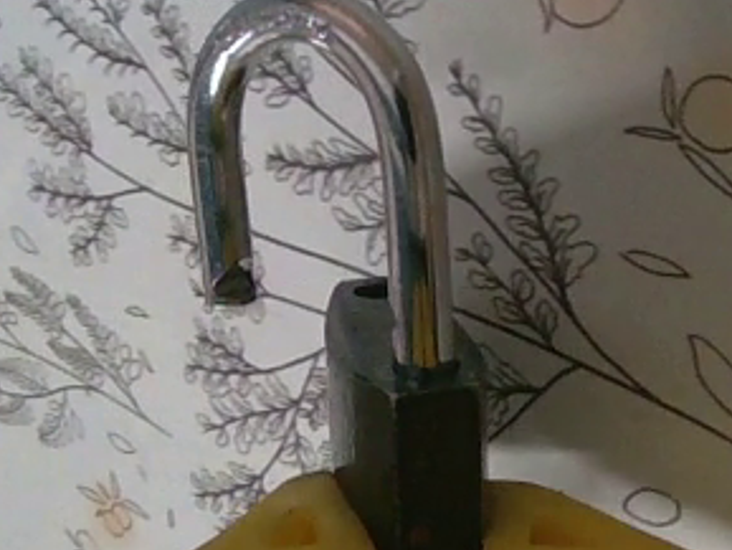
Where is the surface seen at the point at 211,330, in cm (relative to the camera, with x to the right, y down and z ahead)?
(-2.1, 0.7, 14.1)

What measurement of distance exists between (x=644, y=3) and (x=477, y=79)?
0.020 m

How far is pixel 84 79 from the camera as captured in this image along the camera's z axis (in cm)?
14.1

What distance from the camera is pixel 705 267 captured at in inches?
3.49

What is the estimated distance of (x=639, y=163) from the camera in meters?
0.089

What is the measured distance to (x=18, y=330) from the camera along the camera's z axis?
0.586 ft

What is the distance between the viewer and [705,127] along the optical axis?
0.275ft

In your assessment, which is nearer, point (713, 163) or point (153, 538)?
point (713, 163)

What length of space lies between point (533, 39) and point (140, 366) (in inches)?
3.52

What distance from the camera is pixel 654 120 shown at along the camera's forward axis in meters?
0.087

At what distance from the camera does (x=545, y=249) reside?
0.099 m

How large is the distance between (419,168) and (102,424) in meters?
0.109

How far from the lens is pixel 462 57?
98 mm

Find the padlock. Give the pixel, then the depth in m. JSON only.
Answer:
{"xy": [411, 432], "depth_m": 0.080}

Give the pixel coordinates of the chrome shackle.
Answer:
(328, 51)

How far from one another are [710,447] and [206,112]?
0.185 feet

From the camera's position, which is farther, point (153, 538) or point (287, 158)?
point (153, 538)

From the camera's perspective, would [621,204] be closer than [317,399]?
Yes

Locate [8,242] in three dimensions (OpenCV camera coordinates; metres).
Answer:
(-0.060, -0.006, 0.171)
